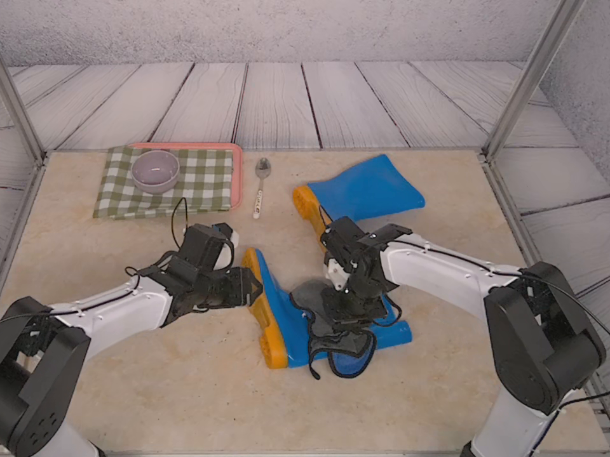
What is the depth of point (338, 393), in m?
0.847
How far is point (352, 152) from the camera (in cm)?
124.4
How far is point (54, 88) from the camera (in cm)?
113.1
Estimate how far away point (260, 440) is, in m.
0.799
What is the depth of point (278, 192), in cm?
114.0
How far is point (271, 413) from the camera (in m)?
0.831
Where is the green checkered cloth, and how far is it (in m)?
(204, 183), 1.163 m
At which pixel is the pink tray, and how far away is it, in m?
(236, 148), 1.229 m
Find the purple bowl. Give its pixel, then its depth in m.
(155, 171), 1.139 m
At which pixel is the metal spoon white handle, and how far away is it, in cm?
(262, 167), 118.1 cm
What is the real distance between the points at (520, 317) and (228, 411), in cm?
52.9
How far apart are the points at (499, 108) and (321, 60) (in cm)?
47.0
